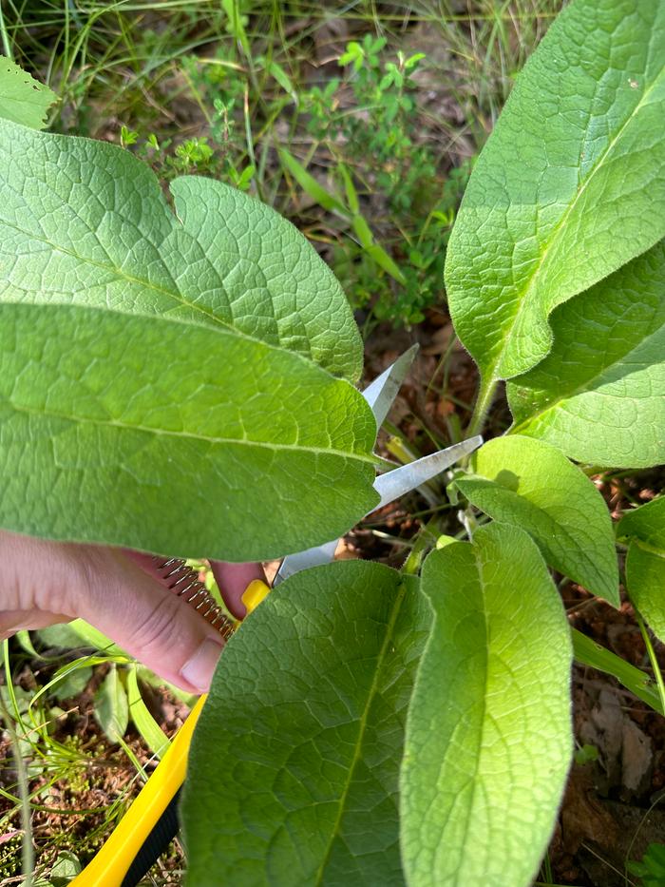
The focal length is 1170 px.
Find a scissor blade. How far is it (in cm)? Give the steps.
Position in the image: (389, 495)
Edges: (273, 583), (478, 434)
Apparent size = √((478 − 273)² + (583 − 434)²) = 253 px
Actual size ≈ 7.3 cm
Distance from the camera = focal length × actual size / apparent size = 1170 × 7.3 / 253 = 33.8 cm
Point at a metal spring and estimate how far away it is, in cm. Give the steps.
Position in the image: (194, 592)
Edges: (160, 557), (232, 633)
Apparent size = √((232 − 160)² + (633 − 557)²) = 105 px
Actual size ≈ 3.0 cm
Distance from the camera = focal length × actual size / apparent size = 1170 × 3.0 / 105 = 33.4 cm
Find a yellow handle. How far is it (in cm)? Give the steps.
Position in the image: (142, 812)
Edges: (96, 886), (206, 694)
Apparent size = √((206 − 96)² + (886 − 694)²) = 221 px
Actual size ≈ 5.5 cm
Distance from the camera = focal length × actual size / apparent size = 1170 × 5.5 / 221 = 29.1 cm
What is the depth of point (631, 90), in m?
0.295
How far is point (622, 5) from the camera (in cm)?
28.7
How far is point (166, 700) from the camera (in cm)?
37.8
